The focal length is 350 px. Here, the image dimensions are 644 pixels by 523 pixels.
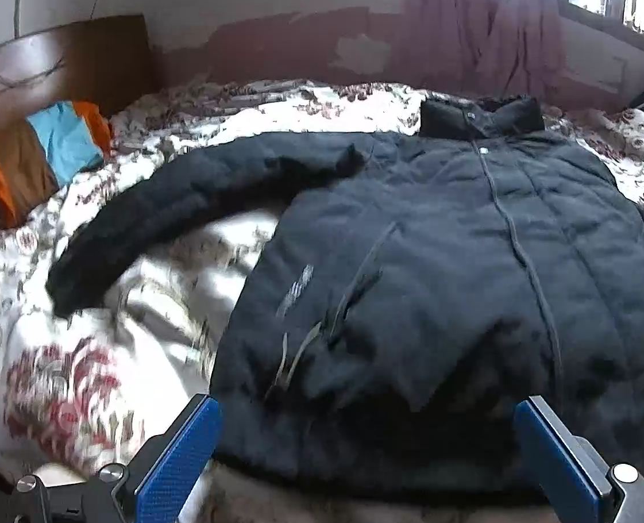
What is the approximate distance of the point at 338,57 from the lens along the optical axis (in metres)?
1.253

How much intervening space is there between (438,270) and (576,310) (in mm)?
115

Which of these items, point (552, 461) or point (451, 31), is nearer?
point (552, 461)

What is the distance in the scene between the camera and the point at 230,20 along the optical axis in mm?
1209

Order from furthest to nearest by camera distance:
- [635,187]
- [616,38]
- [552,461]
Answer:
1. [616,38]
2. [635,187]
3. [552,461]

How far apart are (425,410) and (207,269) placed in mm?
243

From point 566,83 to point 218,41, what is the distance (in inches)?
57.03

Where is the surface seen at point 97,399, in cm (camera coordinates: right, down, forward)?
(-16.6, 9.3, 20.3)

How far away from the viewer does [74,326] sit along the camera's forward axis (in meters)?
0.283

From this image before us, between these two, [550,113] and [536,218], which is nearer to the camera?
[536,218]

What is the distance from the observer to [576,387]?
17.4cm

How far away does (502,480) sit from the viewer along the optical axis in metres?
0.162

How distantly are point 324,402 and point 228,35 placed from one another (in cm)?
153.8

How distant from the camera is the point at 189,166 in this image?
0.409 metres

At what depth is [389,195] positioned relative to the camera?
1.394 ft

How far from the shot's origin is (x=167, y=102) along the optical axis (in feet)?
3.944

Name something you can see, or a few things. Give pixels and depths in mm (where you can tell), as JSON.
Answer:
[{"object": "floral bedspread", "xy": [58, 386]}, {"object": "dark padded jacket", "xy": [489, 265], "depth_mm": 272}, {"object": "wooden headboard", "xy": [30, 76]}]

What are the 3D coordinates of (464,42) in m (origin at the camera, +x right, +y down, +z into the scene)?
(0.493, -0.833, 1.060)
